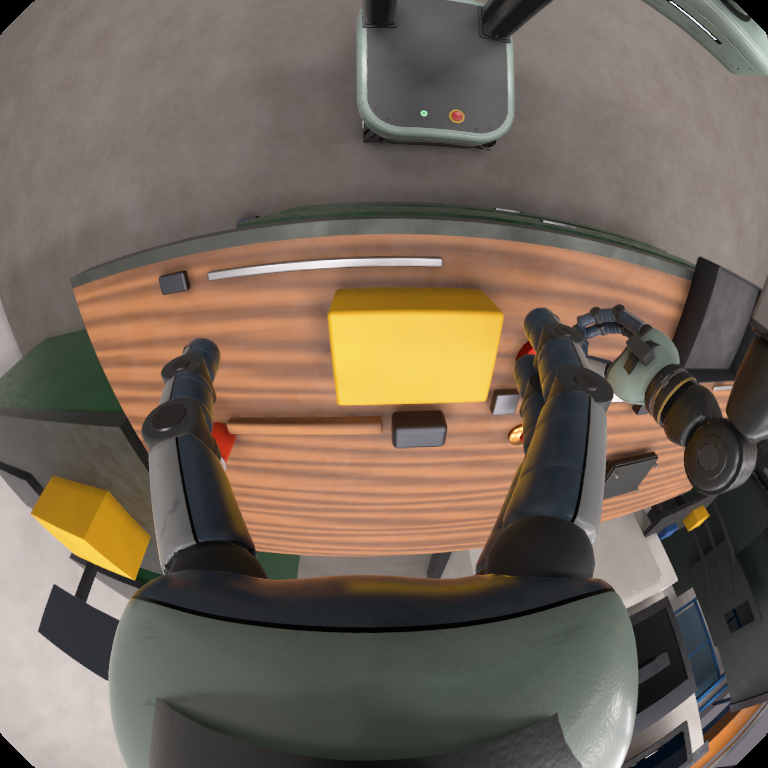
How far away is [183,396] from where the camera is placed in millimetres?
86

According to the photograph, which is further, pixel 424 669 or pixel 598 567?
pixel 598 567

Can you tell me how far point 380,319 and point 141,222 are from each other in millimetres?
1424

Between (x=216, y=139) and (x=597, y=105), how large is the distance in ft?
5.210

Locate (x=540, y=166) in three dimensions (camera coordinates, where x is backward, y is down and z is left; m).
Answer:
(-0.936, -0.877, -0.631)

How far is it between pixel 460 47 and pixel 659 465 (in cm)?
144.3

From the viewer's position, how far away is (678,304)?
40.4 centimetres

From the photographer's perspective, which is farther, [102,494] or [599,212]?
[599,212]

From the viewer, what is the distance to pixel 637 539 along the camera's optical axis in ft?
5.496

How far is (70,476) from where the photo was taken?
0.684m

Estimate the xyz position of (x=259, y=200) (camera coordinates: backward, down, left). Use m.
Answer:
(-1.008, -0.715, 0.485)

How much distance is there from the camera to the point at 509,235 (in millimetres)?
358

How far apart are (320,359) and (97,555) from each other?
1.073 meters

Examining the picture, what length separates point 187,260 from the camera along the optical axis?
1.171 ft

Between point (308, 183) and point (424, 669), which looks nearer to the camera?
point (424, 669)

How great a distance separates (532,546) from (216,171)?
1406 mm

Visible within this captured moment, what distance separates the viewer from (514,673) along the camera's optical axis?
20mm

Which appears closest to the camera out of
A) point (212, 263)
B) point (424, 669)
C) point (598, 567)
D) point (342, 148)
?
point (424, 669)

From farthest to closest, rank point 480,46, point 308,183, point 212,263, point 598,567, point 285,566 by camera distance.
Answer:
1. point 285,566
2. point 598,567
3. point 308,183
4. point 480,46
5. point 212,263

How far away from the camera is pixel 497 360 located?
0.472 m

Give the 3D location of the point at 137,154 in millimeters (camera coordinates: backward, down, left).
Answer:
(-786, -994, 1067)

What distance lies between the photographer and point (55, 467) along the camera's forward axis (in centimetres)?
66.3

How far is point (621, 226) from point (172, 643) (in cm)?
172.8
